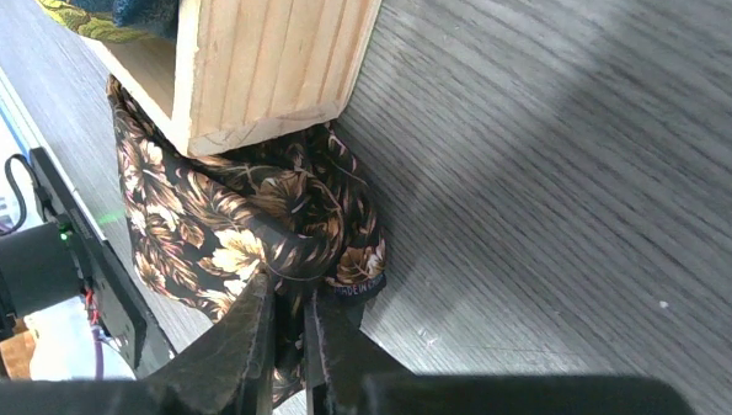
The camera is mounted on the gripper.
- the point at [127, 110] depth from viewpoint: 13.9 cm.
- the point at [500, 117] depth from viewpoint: 11.3 cm.
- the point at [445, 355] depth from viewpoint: 14.7 cm.
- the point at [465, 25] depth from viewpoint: 11.2 cm.
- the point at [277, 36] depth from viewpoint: 10.8 cm.
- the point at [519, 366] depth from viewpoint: 13.0 cm.
